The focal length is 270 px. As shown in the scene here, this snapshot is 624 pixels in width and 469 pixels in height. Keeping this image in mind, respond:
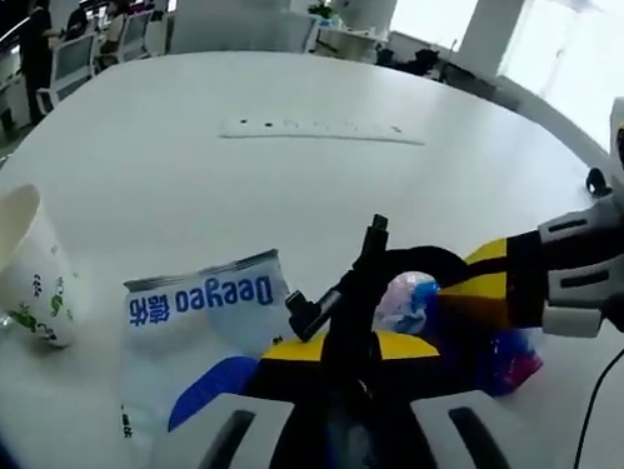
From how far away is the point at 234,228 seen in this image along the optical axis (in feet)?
0.64

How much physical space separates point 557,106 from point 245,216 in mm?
2577

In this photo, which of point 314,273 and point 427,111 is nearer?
point 314,273

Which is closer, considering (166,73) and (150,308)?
(150,308)

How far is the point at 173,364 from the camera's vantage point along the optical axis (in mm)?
113

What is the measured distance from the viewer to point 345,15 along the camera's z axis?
13.074 feet

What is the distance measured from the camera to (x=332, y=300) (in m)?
0.10

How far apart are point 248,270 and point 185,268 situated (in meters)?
0.05

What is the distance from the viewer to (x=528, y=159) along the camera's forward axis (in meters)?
0.47

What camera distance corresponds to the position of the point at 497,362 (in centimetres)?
13.2

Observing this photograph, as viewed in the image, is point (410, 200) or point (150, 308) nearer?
point (150, 308)

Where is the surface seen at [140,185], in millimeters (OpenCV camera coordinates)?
(-163, -43, 208)

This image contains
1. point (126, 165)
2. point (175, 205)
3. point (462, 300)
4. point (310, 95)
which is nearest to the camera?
point (462, 300)

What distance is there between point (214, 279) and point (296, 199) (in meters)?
0.11

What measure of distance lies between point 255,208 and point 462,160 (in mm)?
321

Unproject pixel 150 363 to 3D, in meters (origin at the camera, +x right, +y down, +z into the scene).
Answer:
(-0.088, 0.069, 0.110)

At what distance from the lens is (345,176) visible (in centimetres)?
26.2

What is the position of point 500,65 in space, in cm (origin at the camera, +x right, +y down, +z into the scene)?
(175.8, -161.6, 165.4)

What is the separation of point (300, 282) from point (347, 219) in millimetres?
74

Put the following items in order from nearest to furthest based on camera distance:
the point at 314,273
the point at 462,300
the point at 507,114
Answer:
the point at 462,300 → the point at 314,273 → the point at 507,114

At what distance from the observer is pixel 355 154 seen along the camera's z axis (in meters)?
0.30

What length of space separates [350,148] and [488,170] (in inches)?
9.51

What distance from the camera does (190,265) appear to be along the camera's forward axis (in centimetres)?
16.6
